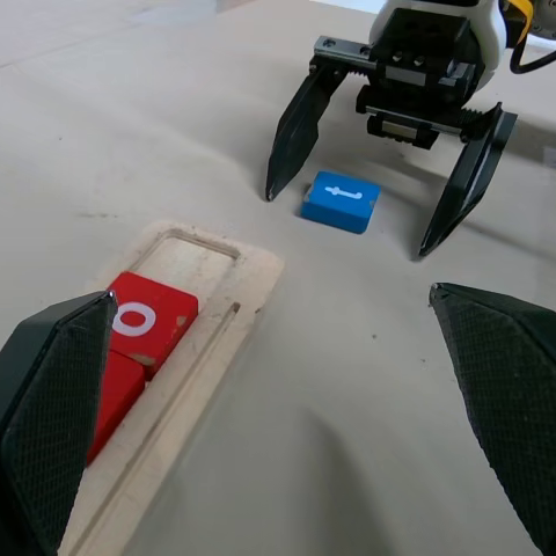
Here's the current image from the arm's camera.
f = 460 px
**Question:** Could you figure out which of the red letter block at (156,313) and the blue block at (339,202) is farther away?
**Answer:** the blue block

